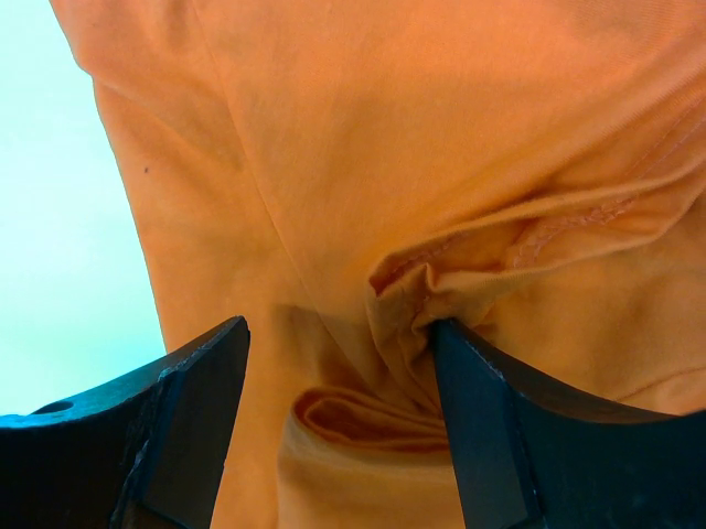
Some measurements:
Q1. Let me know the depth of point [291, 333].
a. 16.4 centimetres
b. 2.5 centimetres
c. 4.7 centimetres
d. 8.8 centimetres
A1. a

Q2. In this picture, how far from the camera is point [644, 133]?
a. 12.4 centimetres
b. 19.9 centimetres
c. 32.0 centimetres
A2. a

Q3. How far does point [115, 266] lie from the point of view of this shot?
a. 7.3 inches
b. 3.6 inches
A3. a

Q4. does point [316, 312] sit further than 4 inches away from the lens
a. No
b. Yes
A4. b

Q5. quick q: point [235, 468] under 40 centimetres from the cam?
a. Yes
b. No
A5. a

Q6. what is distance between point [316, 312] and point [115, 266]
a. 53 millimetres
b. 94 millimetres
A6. b

